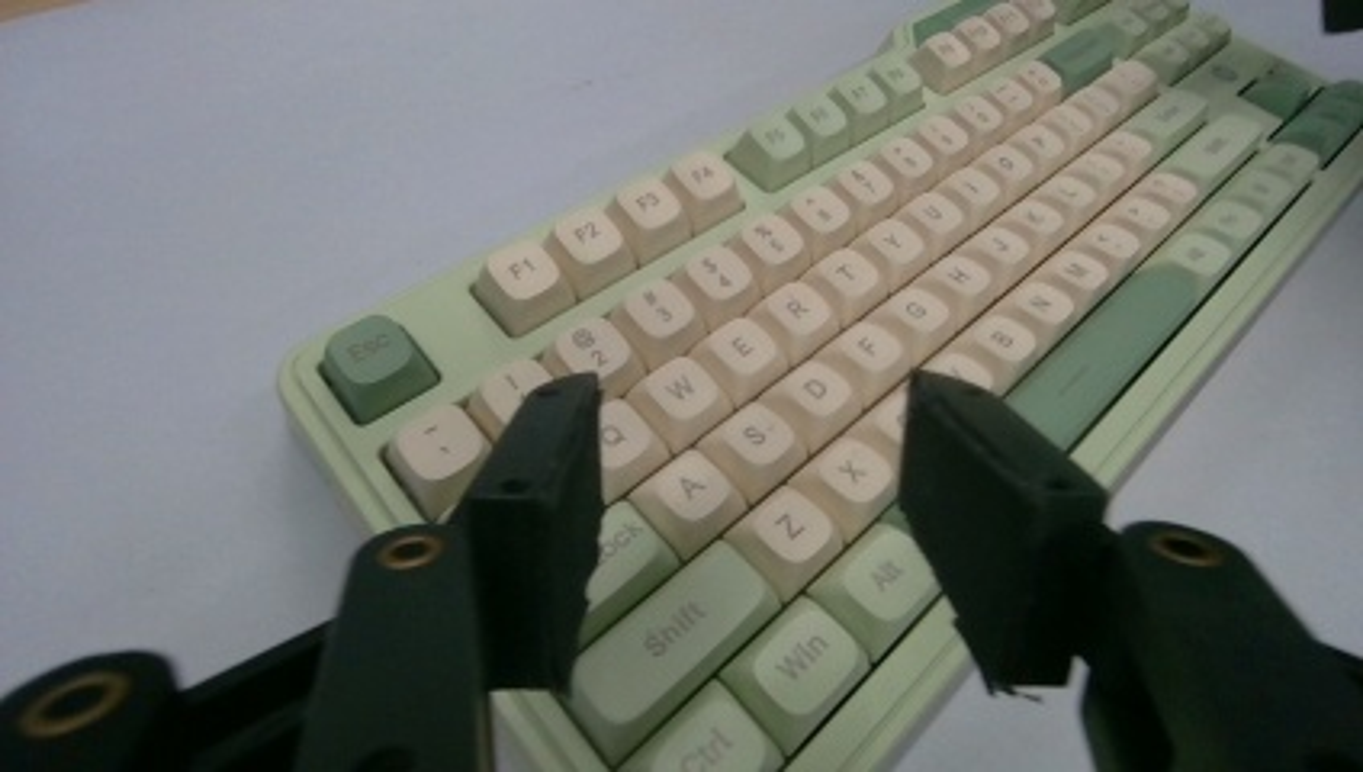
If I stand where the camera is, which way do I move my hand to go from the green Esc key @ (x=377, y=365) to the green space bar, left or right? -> Right
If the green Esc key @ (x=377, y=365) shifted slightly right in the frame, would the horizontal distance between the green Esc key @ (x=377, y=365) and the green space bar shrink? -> Yes
